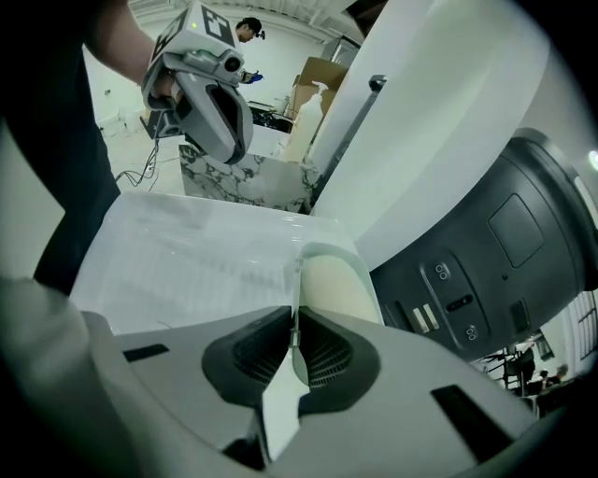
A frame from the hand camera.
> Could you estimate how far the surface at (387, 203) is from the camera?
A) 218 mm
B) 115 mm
A
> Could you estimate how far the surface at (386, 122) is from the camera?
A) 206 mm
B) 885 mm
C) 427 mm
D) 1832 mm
A
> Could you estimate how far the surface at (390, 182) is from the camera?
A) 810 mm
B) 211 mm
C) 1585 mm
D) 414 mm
B
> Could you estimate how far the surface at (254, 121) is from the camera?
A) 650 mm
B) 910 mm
B
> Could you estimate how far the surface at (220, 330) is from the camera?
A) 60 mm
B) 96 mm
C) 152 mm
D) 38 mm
A
